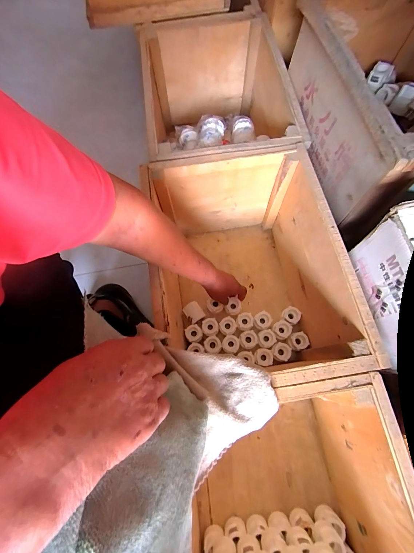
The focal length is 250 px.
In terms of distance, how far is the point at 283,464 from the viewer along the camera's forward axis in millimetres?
535

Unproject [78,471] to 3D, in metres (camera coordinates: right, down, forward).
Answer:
(-0.066, 0.100, 0.130)

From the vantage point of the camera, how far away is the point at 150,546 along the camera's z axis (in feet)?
0.58

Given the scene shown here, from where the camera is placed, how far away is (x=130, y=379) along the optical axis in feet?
0.59

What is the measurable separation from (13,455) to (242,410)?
0.27 m

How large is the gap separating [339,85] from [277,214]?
10.84 inches

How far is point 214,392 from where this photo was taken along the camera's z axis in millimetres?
329

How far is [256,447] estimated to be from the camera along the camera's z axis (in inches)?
21.18

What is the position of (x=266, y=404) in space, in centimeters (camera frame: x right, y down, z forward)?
(7.7, 16.6, 32.7)

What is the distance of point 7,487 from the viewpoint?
0.11m

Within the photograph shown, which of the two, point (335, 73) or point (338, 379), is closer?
point (338, 379)

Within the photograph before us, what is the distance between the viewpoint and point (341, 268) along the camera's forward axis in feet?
1.31

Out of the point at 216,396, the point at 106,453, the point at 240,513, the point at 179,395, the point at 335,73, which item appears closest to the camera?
the point at 106,453

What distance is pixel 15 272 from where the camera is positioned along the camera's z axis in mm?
326

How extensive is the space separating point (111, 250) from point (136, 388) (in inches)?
23.10

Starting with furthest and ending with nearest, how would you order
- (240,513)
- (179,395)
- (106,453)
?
(240,513) → (179,395) → (106,453)

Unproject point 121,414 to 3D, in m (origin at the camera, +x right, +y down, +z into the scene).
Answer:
(-0.055, 0.089, 0.163)

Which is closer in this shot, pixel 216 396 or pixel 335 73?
pixel 216 396

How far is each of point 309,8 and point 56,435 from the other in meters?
0.72

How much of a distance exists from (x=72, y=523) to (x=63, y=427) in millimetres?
79

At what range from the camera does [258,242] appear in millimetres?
695

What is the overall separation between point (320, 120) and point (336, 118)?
5.3 cm

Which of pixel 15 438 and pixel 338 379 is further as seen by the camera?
pixel 338 379
